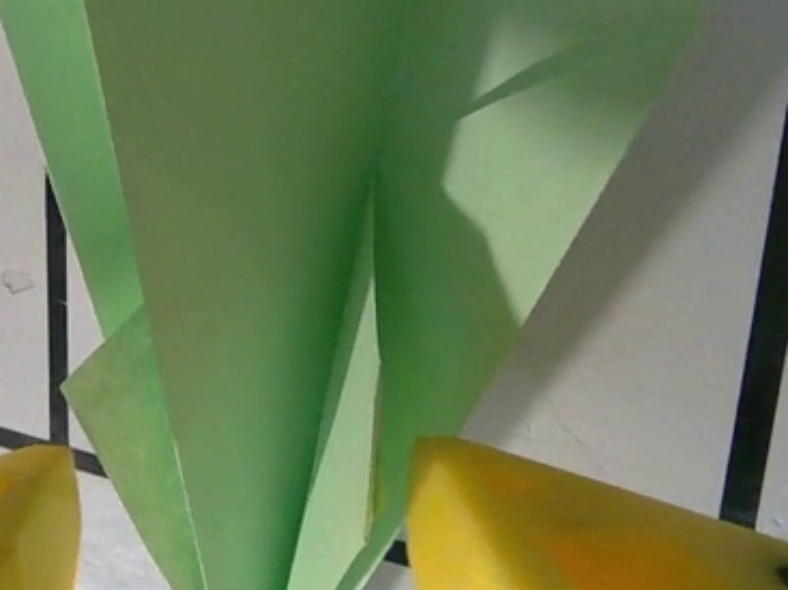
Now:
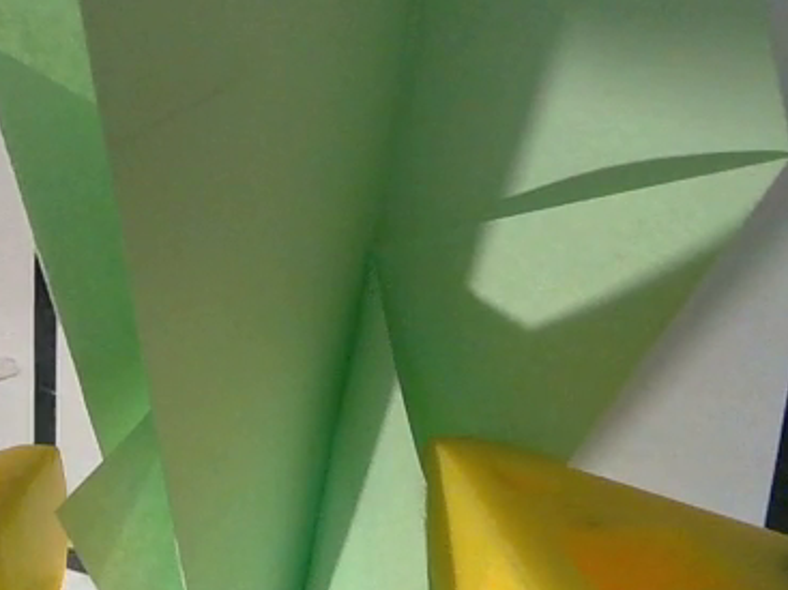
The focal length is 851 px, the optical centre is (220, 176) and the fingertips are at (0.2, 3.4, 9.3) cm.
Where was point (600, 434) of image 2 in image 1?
[571, 333]
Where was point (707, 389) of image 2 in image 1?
[676, 279]
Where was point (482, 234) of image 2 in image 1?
[456, 132]
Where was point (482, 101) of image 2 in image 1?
[457, 3]
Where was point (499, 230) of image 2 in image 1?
[469, 126]
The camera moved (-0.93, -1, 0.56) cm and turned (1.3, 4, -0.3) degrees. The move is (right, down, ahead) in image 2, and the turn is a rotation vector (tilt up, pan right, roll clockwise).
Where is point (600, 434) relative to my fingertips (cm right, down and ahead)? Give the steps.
Same point in image 1: (571, 333)
Lens distortion: small
With the camera's turn undone = (571, 333) rotated by (-1.3, -4, 0.3) degrees = (504, 350)
Disparity in x = 504 − 600 = -96 px
Pixels from centre = 504 − 220 = 284 px
Depth = (focal length × move right − pixels from centre × move ahead) ÷ disparity = (851 × (-0.93) − 284 × 0.56) ÷ (-96) = (-791.43 − 159.04) ÷ (-96) = -950.47 ÷ (-96) = 9.9 cm
Right of the camera = (x − centre x) × depth ÷ focal length = (600 − 220) × 9.9 ÷ 851 = 4.4 cm
Down from the camera = (y − centre y) × depth ÷ focal length = (434 − 176) × 9.9 ÷ 851 = 3.0 cm
From the fingertips = (right, down, depth) − fingertips = (4.4, 3.0, 9.9) − (0.2, 3.4, 9.3) = (4.2, -0.4, 0.6) cm
If I closed now, would that point be between the fingertips? maybe
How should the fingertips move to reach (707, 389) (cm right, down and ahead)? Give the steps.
Same point in image 1: (676, 279)
Lens distortion: small
With the camera's turn undone = (676, 279) rotated by (-1.3, -4, 0.3) degrees = (603, 297)
Disparity in x = 603 − 707 = -104 px
Pixels from centre = 603 − 220 = 383 px
Depth = (focal length × move right − pixels from centre × move ahead) ÷ disparity = (851 × (-0.93) − 383 × 0.56) ÷ (-104) = (-791.43 − 214.48) ÷ (-104) = -1005.91 ÷ (-104) = 9.7 cm
Right of the camera = (x − centre x) × depth ÷ focal length = (707 − 220) × 9.7 ÷ 851 = 5.6 cm
Down from the camera = (y − centre y) × depth ÷ focal length = (389 − 176) × 9.7 ÷ 851 = 2.4 cm
From the fingertips = (right, down, depth) − fingertips = (5.6, 2.4, 9.7) − (0.2, 3.4, 9.3) = (5.4, -1.0, 0.4) cm
If I closed now, would that point be between the fingertips? no
